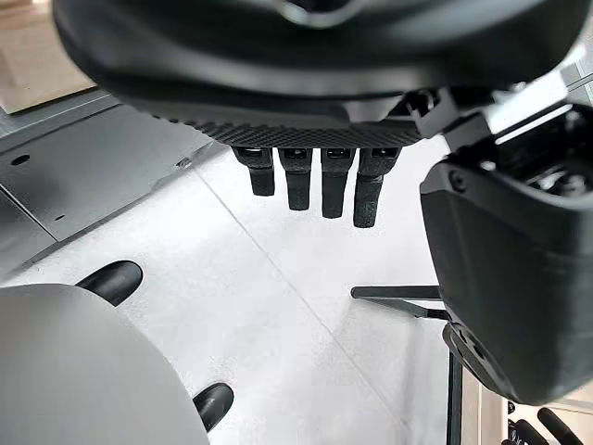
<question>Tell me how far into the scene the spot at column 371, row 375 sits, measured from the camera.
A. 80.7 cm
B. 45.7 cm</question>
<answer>A. 80.7 cm</answer>
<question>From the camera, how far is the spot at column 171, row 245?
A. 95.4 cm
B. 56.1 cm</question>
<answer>B. 56.1 cm</answer>
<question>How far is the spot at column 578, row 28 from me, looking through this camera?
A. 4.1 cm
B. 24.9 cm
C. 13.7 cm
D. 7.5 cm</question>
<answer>A. 4.1 cm</answer>
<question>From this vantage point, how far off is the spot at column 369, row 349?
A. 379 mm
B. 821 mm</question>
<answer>B. 821 mm</answer>
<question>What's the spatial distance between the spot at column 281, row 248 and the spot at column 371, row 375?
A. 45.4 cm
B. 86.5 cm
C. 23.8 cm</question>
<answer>A. 45.4 cm</answer>
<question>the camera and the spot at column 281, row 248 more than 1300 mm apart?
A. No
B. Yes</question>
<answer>A. No</answer>
